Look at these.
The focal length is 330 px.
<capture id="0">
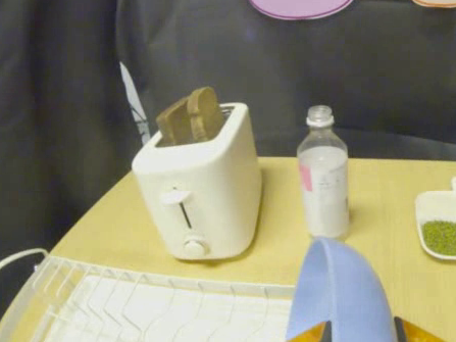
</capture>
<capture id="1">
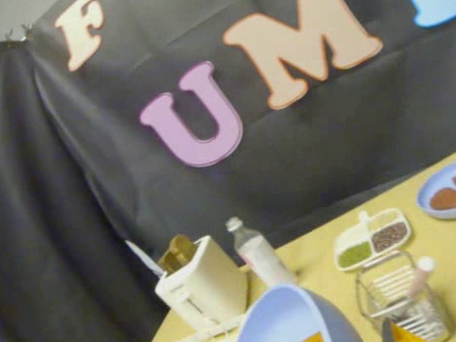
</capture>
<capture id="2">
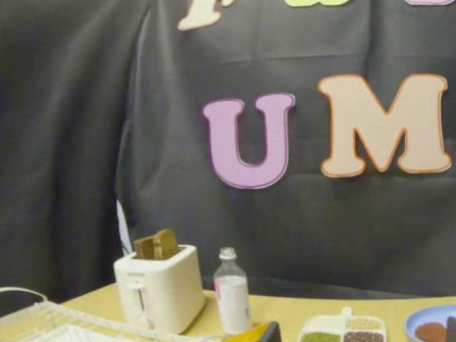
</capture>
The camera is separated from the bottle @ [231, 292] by 58.0 cm.
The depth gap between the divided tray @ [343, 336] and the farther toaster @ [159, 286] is 9.8 cm.
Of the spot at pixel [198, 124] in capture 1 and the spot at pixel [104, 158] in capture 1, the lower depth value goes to the spot at pixel [198, 124] in capture 1.
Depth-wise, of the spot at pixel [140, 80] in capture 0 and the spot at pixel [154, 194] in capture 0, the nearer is the spot at pixel [154, 194] in capture 0.
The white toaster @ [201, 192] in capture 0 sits 41.4 cm from the camera.
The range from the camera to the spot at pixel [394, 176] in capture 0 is 55.3 cm.
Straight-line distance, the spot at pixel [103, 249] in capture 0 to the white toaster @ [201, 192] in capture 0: 26.2 cm.
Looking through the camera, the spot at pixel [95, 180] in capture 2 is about 122.1 cm away.
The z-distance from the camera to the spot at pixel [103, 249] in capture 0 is 54.6 cm.
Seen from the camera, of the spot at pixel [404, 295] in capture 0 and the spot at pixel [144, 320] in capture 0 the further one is the spot at pixel [144, 320] in capture 0.
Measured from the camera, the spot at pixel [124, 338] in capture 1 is 104.0 cm away.
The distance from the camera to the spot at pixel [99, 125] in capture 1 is 121.9 cm.
